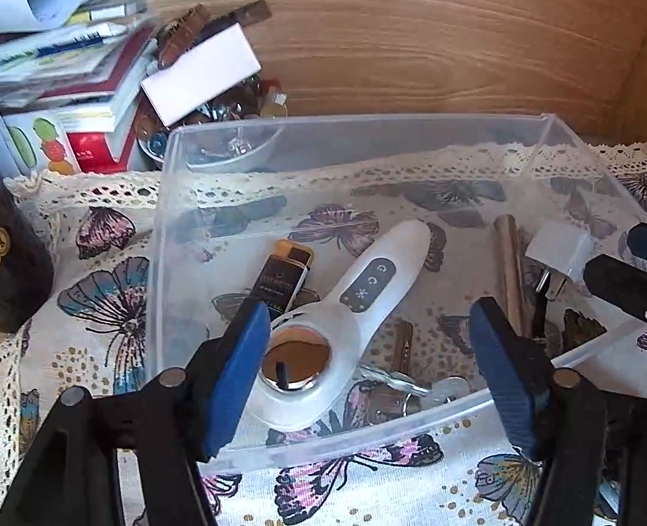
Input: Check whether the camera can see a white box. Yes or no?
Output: yes
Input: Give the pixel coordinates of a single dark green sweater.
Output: no single dark green sweater visible
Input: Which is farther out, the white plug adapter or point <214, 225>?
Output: point <214, 225>
